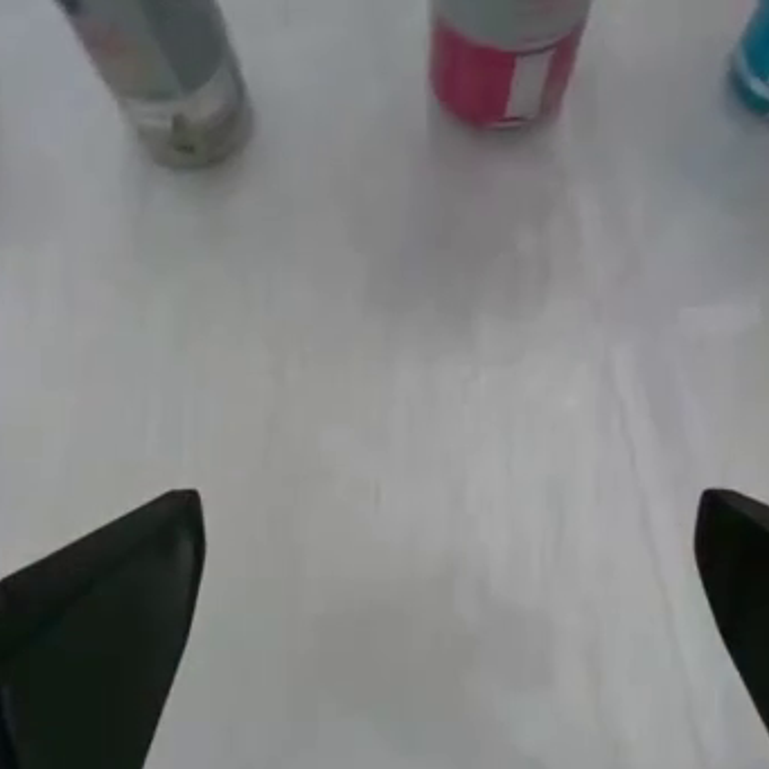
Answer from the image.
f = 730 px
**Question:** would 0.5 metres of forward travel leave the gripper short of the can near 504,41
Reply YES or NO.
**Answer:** NO

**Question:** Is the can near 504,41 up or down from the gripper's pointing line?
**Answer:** up

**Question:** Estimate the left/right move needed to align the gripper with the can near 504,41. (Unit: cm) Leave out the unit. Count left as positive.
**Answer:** -3.4

